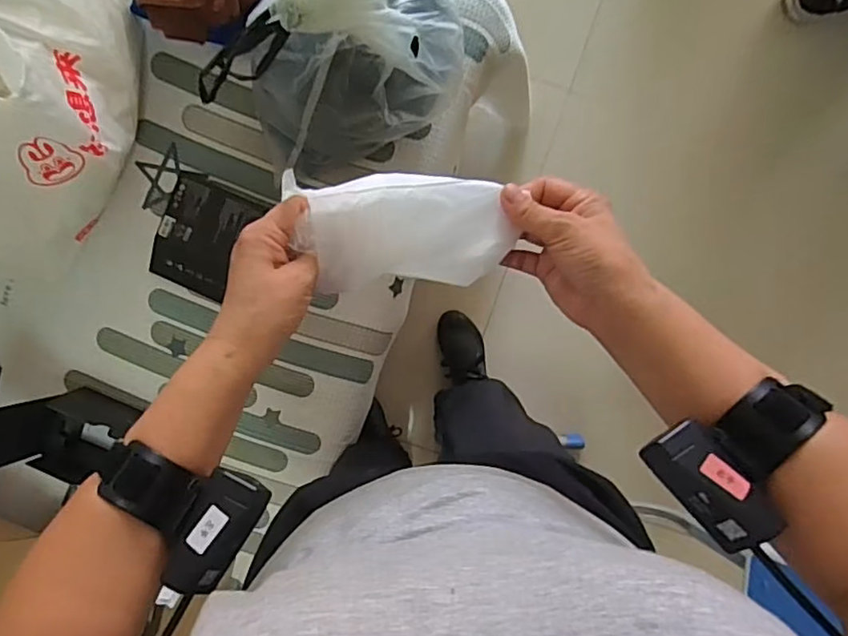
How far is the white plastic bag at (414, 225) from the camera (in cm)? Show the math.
Opposite edges: (296, 234), (516, 240)
Physical size ~ 14.6 cm
Size in the image = sqrt((516 - 296)**2 + (240 - 234)**2) = 220 px
Focal length ~ 590 px
Depth = focal length * physical size / size in the image = 590 * 14.6 / 220 = 39.2 cm
